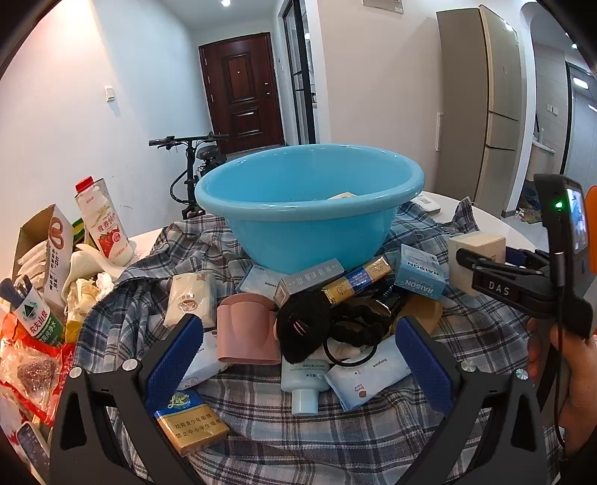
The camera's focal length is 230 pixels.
(1) what depth is the blue basin at (309, 209) at
Report lengths in cm.
Solution: 17.0 cm
(2) which of the plaid cloth at (261, 403) and the milk bottle at (102, 224) does the camera see from farther away
Solution: The milk bottle
(3) How far off is the pink cup at (246, 328) from the grey box at (309, 278)? Report lengths in cm.
Solution: 7.5 cm
(4) The pink cup at (246, 328) vs the pale blue bottle at (304, 380), which is nearer the lens?
Solution: The pale blue bottle
(5) the depth at the yellow cigarette pack at (190, 424)? Report lengths in cm.
Solution: 12.9 cm
(6) Looking at this photo, what's the depth of the surface at (449, 247)? Report lengths in cm.
Solution: 23.1 cm
(7) Estimate, in the real 3D scene, the distance from the blue basin at (309, 209) to the yellow cigarette pack at (190, 424). Report lengths in cm.
Solution: 19.8 cm
